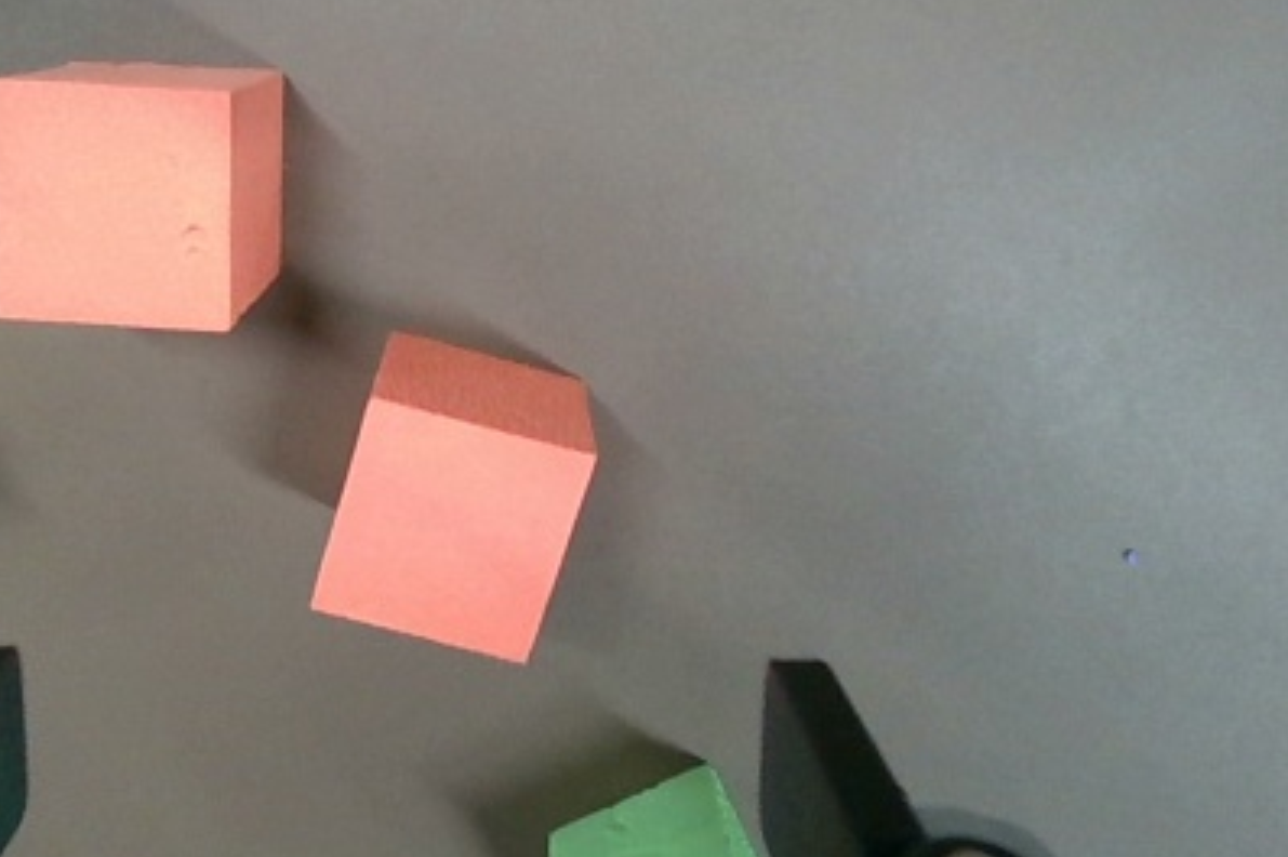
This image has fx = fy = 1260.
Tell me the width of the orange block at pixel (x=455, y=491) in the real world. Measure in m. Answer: around 0.060 m
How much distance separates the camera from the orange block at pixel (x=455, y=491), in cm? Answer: around 32.0 cm
